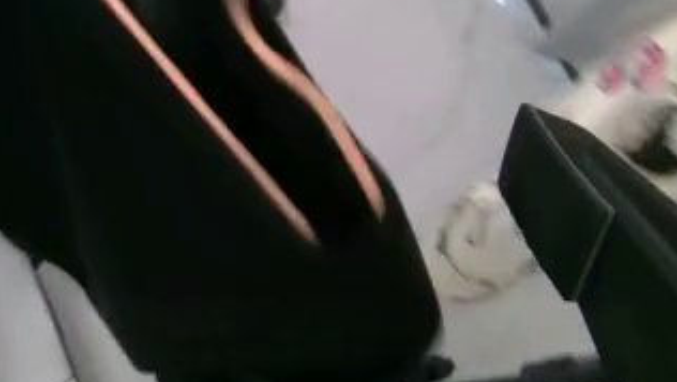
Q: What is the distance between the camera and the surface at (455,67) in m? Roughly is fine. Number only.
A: 1.5
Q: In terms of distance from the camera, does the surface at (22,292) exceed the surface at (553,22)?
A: no
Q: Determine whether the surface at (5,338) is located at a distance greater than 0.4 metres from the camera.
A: yes
